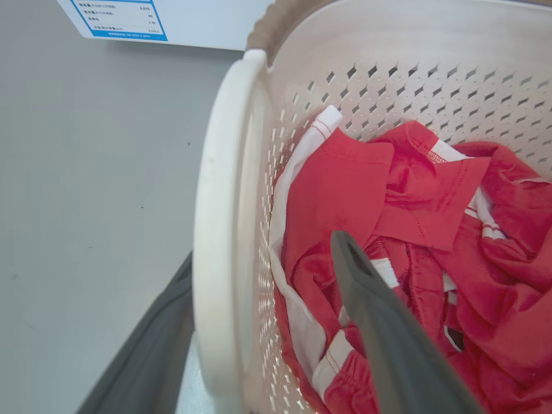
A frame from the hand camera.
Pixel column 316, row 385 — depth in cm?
17.5
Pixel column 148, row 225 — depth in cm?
23.7
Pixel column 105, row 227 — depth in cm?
23.5
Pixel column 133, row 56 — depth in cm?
28.0
